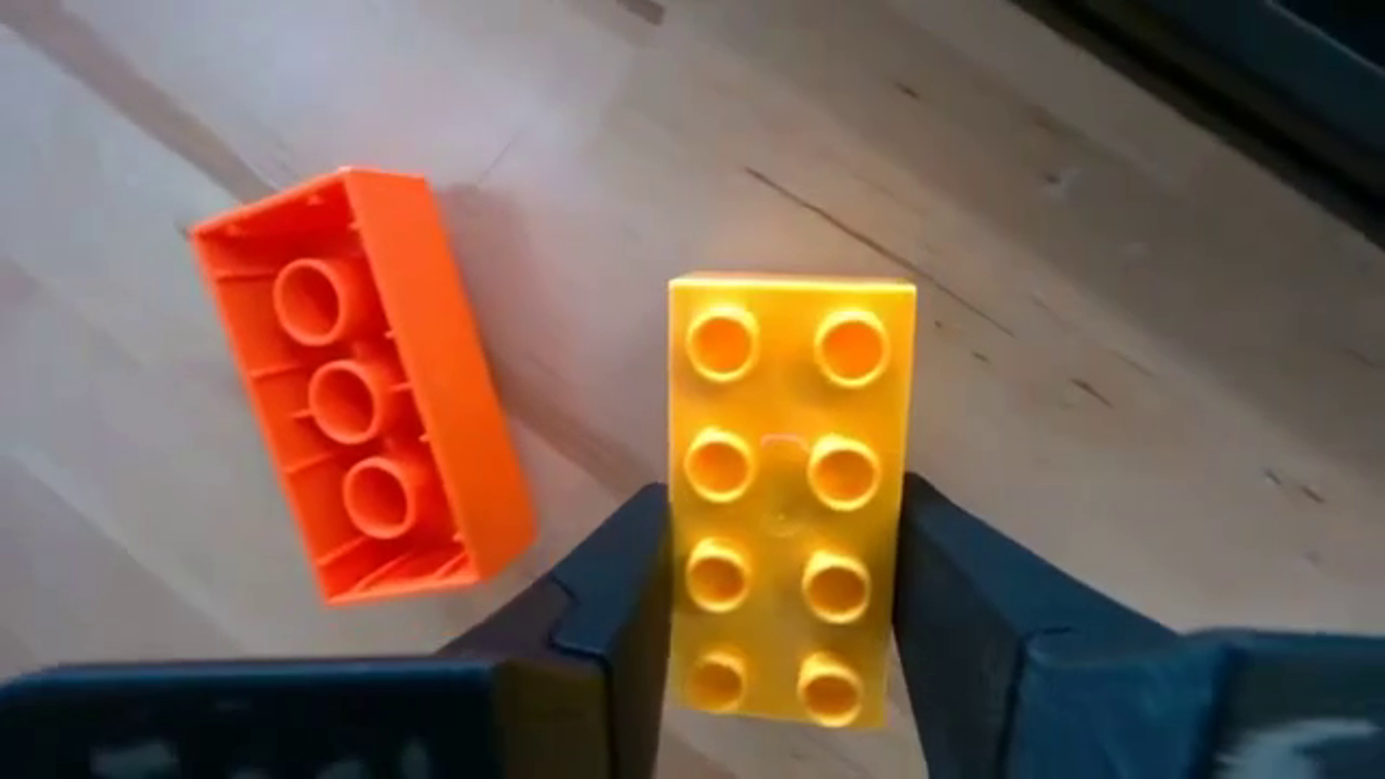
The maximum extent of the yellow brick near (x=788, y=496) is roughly 5.9cm.
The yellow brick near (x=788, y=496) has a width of 3.0cm.
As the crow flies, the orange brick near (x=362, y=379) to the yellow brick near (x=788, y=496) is 6.3cm.
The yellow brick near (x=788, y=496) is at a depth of 9.0cm.
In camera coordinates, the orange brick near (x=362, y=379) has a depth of 10.1cm.
